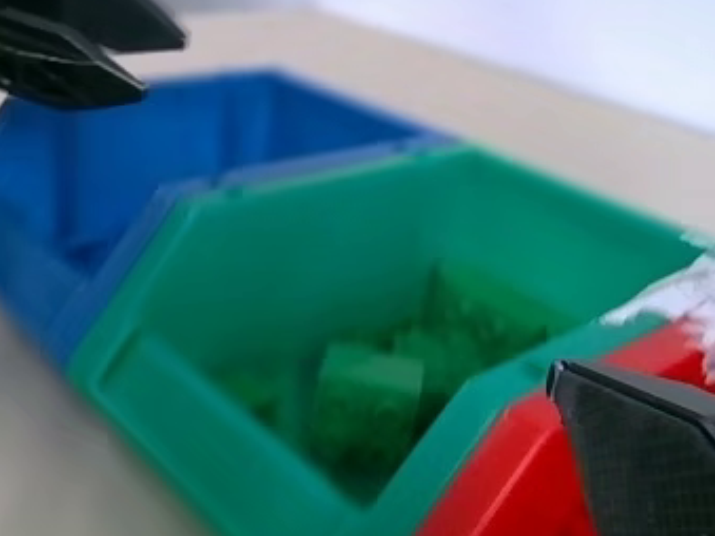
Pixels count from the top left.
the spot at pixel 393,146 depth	12.7 inches
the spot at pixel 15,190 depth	12.9 inches
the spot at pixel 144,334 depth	9.4 inches
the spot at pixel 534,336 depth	12.3 inches
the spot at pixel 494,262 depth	13.2 inches
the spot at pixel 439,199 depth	13.3 inches
